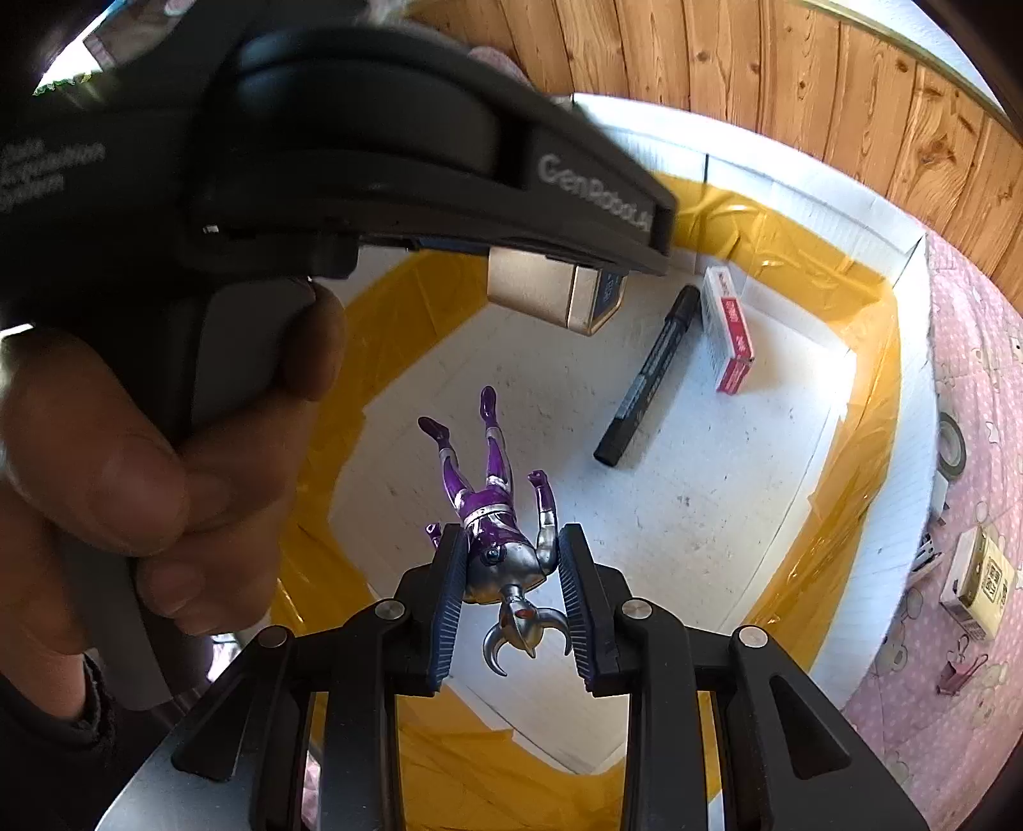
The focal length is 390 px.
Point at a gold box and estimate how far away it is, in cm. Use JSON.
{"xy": [557, 291], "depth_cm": 15.0}
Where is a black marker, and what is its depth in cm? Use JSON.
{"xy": [646, 378], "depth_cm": 21.0}
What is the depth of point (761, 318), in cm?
22.0
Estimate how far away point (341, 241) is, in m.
0.066
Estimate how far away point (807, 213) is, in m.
0.140
